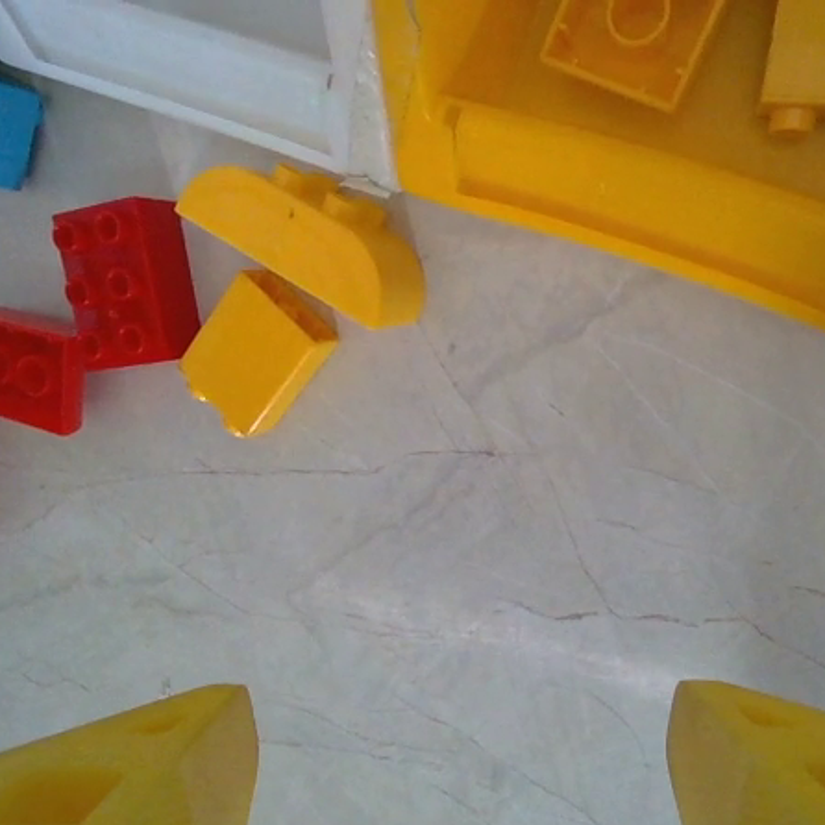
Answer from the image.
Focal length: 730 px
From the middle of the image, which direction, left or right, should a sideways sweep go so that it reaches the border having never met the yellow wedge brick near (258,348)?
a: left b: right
b
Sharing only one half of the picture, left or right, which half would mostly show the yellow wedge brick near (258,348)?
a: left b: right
a
